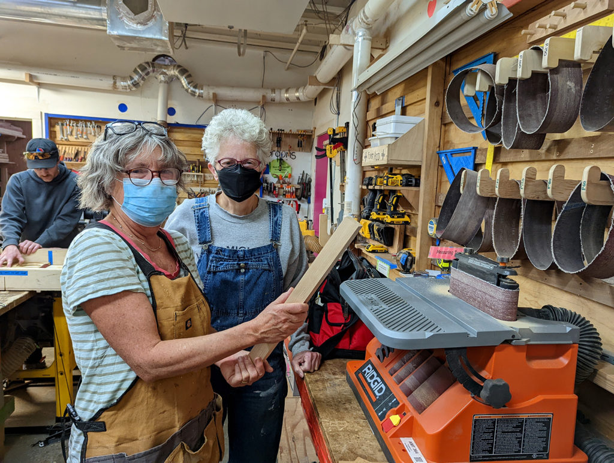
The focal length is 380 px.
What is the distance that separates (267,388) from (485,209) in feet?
3.50

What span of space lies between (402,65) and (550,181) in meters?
1.53

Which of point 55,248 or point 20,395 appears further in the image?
point 20,395

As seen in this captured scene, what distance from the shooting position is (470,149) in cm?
183

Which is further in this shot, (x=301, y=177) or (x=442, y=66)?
(x=301, y=177)

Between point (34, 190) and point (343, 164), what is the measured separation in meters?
2.92

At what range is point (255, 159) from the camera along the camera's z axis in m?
1.48

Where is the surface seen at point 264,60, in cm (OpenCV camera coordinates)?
(-69, -273, 609)

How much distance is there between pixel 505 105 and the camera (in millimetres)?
1284

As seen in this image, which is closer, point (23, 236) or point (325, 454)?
point (325, 454)

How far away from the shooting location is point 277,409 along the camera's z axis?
153 cm

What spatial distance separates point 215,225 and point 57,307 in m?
1.68

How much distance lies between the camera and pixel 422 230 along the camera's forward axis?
7.43 feet

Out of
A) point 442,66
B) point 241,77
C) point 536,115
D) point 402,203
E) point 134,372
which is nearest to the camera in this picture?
point 134,372

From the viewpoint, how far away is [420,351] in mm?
1099

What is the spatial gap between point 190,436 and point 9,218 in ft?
9.55

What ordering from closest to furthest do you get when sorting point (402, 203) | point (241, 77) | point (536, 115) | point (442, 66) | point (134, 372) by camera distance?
point (134, 372) < point (536, 115) < point (442, 66) < point (402, 203) < point (241, 77)

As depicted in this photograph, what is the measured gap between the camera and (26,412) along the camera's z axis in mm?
2807

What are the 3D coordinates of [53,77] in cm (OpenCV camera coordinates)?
(-373, -226, 559)

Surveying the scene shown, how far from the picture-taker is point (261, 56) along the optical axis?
605cm

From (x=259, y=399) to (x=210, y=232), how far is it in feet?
2.21

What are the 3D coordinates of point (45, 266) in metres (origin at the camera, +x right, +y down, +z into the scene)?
(-1.69, 0.23, 2.46)

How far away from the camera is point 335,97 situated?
4891 millimetres
